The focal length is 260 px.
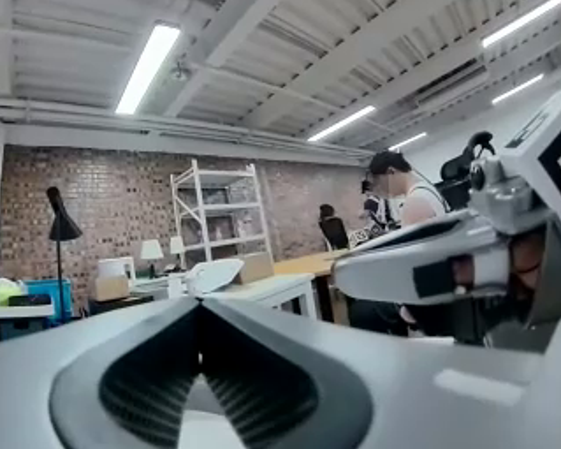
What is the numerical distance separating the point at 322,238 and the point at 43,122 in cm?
498.8

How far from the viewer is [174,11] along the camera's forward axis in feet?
5.691

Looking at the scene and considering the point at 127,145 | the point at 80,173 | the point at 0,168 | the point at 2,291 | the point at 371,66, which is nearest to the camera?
the point at 2,291

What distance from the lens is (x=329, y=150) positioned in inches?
219.47

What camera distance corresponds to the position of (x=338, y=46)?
9.679ft

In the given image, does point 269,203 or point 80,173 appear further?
point 269,203

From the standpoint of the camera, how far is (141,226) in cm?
296.4

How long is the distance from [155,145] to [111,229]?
4.367 ft

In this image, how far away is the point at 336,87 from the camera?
395.9cm

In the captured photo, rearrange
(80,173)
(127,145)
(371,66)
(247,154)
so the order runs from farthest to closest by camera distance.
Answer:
(247,154) > (371,66) > (127,145) > (80,173)

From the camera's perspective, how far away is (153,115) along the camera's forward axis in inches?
109.98

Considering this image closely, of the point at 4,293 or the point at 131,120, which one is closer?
the point at 4,293

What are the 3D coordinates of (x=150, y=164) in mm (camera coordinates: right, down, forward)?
(-1703, -769, 3166)

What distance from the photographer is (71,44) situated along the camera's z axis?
1560 mm

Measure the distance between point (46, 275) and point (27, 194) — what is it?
3.066ft

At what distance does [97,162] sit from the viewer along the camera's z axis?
2646 mm

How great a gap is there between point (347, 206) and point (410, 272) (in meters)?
6.140

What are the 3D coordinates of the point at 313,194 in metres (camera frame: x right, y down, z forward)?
(0.671, -0.582, 5.446)

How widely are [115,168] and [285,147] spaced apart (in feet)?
10.346

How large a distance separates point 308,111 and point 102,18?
3.558m

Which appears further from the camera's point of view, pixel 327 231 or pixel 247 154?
pixel 247 154

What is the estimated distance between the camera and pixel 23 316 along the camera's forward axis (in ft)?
1.753

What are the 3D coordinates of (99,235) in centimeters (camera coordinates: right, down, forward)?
(-201.3, 19.8, 257.7)
